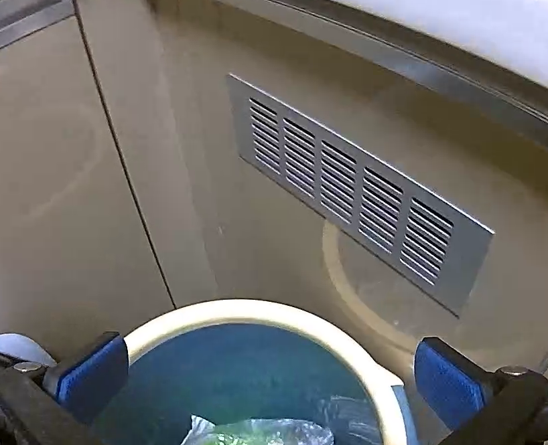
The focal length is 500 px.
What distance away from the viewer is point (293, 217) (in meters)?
0.412

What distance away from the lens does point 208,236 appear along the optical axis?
1.944ft

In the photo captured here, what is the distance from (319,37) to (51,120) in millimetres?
254

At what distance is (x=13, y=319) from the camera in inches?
18.61

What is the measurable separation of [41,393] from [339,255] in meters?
0.319

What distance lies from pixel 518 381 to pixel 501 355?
23.0cm

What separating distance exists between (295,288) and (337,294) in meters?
0.069

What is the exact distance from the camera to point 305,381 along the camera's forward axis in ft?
1.632

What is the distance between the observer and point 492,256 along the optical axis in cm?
25.2

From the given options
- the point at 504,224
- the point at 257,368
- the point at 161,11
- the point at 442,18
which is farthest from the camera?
the point at 257,368

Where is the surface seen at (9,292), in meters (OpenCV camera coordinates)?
(-0.268, 0.071, 0.453)

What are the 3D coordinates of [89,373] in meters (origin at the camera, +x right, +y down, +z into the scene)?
(-0.041, 0.034, 0.103)

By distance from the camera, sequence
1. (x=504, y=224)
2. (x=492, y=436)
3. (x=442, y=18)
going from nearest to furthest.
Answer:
1. (x=492, y=436)
2. (x=442, y=18)
3. (x=504, y=224)

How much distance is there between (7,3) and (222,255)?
371mm

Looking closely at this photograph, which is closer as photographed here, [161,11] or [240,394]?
[161,11]

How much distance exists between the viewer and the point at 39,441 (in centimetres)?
6.5

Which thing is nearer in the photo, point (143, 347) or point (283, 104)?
point (283, 104)

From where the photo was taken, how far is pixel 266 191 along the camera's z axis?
423 mm

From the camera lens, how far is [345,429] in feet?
1.652

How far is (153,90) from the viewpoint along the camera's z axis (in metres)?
0.454

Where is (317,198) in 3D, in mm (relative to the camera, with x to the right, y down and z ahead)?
(32, -18, 367)

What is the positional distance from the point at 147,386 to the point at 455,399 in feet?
1.345

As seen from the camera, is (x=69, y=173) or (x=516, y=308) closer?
(x=516, y=308)
